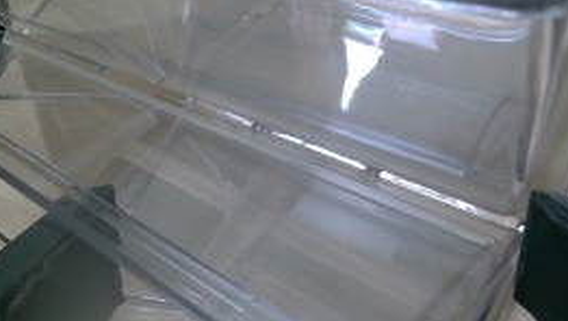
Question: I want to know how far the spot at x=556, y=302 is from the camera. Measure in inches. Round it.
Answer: Approximately 3 inches.

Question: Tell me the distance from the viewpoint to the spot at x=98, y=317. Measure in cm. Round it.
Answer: Approximately 8 centimeters.

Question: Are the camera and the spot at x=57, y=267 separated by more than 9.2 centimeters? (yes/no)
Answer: No.

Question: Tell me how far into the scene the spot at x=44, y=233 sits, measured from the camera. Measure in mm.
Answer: Approximately 74 millimeters.

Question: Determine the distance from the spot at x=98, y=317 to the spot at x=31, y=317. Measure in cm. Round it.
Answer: Approximately 2 centimeters.

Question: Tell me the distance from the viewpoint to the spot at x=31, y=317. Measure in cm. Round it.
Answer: Approximately 6 centimeters.

